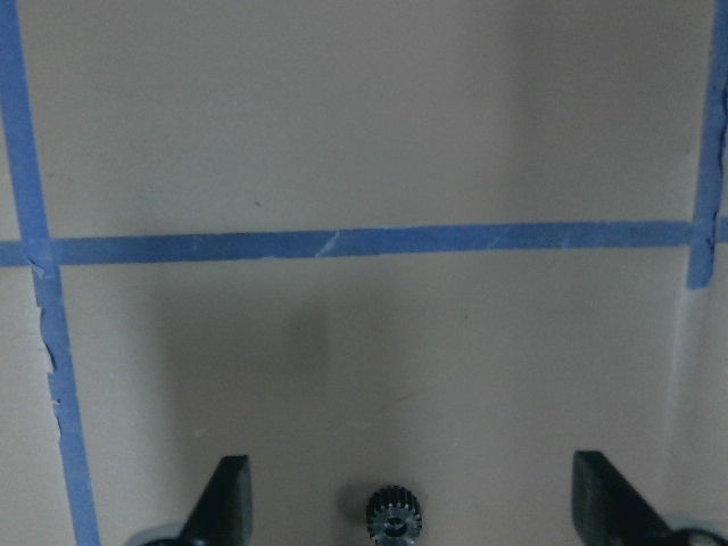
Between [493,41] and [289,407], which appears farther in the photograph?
[289,407]

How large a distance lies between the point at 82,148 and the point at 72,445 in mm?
115

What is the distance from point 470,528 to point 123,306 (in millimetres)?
165

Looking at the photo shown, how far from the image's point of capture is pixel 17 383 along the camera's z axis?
0.659 feet

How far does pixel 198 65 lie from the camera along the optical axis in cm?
17.9

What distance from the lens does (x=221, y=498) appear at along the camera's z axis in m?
0.120

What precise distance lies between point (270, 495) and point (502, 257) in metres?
0.132

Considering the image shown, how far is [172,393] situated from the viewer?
0.203 m

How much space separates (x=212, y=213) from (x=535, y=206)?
0.117 metres

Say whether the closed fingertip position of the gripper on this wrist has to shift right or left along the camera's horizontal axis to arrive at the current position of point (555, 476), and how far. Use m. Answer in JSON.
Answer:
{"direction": "right", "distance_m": 0.064}

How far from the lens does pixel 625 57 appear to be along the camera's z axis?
18.1 centimetres

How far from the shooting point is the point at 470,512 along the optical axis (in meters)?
0.218

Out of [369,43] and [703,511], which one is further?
[703,511]

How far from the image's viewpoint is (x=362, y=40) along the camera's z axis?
0.586 feet

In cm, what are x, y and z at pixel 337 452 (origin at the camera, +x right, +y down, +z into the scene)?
(-1.2, 7.1, 21.1)

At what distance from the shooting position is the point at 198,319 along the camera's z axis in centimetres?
19.7

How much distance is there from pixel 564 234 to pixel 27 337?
8.00 inches

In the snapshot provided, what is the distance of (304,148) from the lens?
0.608 ft

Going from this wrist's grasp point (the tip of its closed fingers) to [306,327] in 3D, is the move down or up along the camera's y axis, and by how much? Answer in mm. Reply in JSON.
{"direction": "up", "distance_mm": 38}

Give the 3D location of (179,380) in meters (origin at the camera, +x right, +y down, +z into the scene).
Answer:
(-0.072, 0.040, 0.202)

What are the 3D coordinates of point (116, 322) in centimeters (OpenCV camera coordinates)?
(-9.3, 1.8, 19.7)

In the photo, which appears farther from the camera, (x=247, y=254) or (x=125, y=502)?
(x=125, y=502)

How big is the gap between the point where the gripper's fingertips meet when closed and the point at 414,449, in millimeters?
53

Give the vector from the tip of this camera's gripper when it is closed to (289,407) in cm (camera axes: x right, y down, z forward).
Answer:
(-4.3, -0.6, 4.6)

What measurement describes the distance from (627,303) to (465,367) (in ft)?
0.216
